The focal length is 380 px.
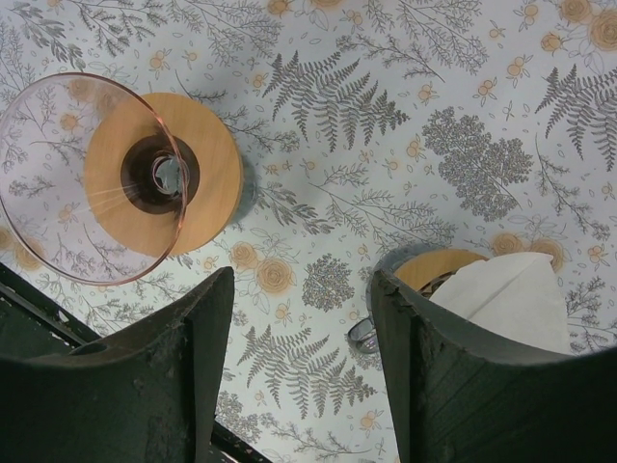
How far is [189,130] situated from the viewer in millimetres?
273

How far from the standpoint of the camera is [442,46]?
392 millimetres

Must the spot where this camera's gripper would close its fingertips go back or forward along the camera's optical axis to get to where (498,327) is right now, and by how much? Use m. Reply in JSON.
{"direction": "forward", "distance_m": 0.093}

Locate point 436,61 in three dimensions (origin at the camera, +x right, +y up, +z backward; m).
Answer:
(0.136, 0.180, -0.394)

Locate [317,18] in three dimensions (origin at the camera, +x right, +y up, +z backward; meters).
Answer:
(0.012, 0.228, -0.401)

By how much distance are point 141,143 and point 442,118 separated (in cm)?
29.6

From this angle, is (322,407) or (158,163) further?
(322,407)

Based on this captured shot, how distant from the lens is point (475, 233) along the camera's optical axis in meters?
0.401

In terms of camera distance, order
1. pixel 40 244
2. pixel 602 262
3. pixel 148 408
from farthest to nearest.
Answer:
pixel 602 262 → pixel 40 244 → pixel 148 408

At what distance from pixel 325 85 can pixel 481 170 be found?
0.189m

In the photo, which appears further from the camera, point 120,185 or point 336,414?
point 336,414

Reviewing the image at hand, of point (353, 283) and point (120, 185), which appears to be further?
point (353, 283)

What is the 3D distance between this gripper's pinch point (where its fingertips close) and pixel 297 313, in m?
0.281

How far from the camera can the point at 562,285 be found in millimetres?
397

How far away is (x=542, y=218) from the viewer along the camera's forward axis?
39.5 cm

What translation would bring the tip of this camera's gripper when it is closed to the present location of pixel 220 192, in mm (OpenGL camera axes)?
(-61, 47, -126)

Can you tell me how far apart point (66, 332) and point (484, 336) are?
19.67 inches

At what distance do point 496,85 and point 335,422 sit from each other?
40.5cm

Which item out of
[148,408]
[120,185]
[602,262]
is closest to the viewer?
[148,408]

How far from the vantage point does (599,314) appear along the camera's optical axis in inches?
15.61

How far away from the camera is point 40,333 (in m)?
0.442

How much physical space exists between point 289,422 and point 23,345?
327 millimetres

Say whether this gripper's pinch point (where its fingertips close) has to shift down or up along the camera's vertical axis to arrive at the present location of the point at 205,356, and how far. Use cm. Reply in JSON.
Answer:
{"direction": "down", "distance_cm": 1.8}

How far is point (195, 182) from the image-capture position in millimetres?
276

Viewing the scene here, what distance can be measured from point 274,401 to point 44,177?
1.061ft

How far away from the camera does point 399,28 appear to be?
395mm

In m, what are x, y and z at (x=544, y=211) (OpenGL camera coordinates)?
(0.250, 0.022, -0.394)
